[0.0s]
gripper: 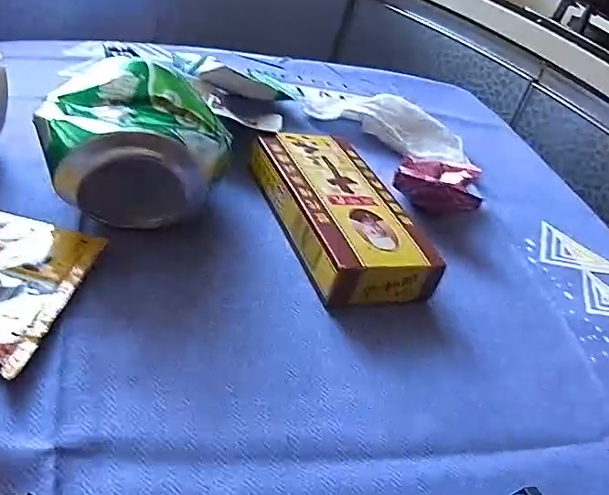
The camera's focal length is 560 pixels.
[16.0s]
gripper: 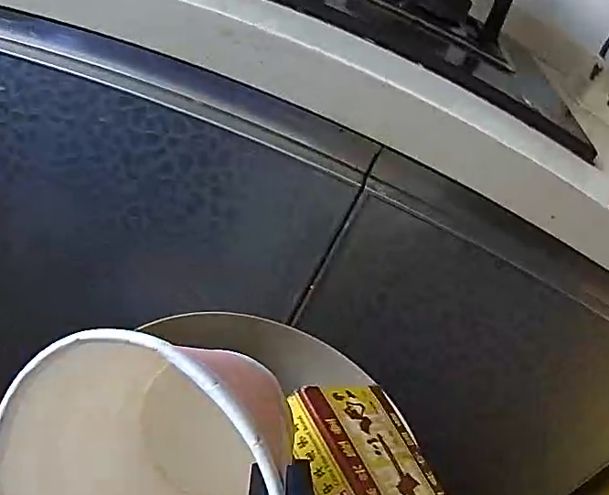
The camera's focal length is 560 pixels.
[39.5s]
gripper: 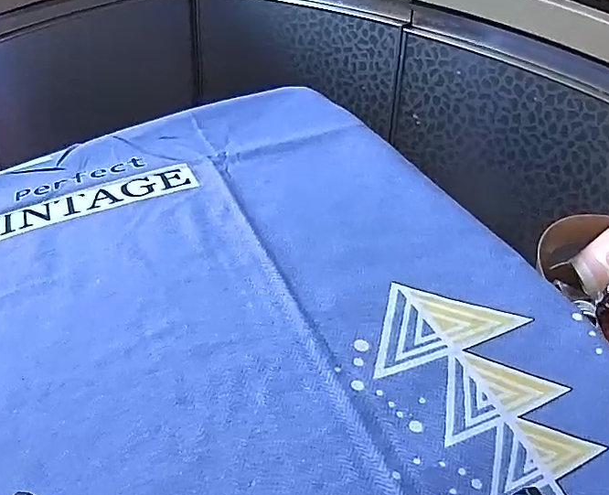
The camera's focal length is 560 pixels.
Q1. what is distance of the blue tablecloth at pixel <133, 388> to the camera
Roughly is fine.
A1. about 247 millimeters

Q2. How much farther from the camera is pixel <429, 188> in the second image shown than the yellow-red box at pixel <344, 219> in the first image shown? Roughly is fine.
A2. 119 millimeters

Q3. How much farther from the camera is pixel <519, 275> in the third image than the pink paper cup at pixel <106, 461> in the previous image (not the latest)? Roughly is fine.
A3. 165 millimeters

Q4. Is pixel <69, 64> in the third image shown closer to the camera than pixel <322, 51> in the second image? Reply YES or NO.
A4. NO

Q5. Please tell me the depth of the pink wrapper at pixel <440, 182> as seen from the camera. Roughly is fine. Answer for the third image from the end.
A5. about 334 millimeters

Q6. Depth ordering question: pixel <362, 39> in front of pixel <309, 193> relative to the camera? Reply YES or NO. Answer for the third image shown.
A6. NO

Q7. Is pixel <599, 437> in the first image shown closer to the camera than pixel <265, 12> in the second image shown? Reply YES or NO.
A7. YES

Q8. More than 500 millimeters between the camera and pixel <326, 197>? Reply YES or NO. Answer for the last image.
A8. NO

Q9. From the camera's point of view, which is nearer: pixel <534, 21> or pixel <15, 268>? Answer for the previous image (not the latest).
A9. pixel <15, 268>

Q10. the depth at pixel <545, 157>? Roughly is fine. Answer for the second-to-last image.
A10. about 357 millimeters

